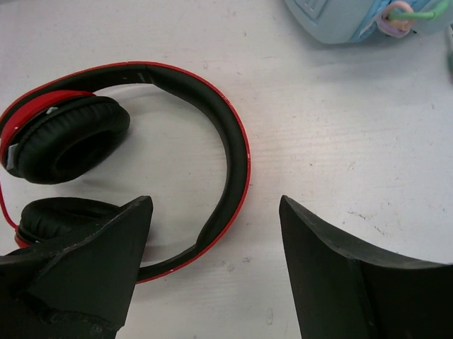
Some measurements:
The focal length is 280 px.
Between the red ear cup at 39,105 and the black ear cup at 69,140, the one farther from the gripper's fingertips is the red ear cup.
Horizontally, the gripper falls on this side of the headphones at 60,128 in the photo: right
